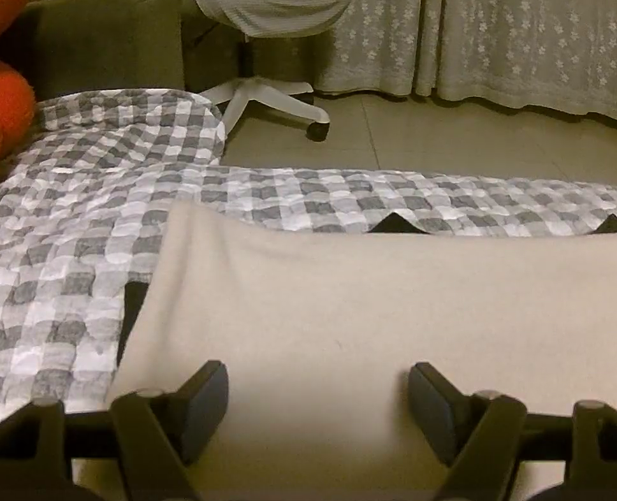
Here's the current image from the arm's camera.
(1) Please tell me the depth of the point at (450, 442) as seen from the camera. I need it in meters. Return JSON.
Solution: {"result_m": 0.101}
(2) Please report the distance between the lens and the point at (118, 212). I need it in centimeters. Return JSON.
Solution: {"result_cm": 28.3}
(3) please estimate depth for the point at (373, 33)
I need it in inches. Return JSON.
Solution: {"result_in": 62.9}
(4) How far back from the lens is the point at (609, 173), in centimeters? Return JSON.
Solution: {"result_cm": 135.3}
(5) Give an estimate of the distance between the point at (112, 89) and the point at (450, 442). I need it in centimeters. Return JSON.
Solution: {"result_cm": 52.1}
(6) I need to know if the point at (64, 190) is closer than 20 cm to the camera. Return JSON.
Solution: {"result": false}
